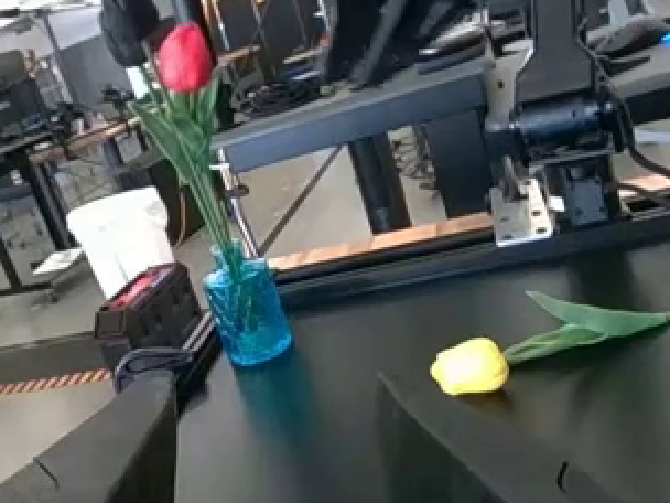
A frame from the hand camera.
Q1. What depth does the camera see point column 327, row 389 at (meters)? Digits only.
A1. 0.567

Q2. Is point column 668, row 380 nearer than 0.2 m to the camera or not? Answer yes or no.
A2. No

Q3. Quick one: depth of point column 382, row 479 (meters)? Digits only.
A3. 0.446

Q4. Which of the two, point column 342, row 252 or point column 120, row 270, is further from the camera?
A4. point column 120, row 270

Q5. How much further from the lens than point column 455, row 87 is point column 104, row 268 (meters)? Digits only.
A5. 2.125

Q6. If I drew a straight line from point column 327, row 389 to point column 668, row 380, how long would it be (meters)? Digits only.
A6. 0.231

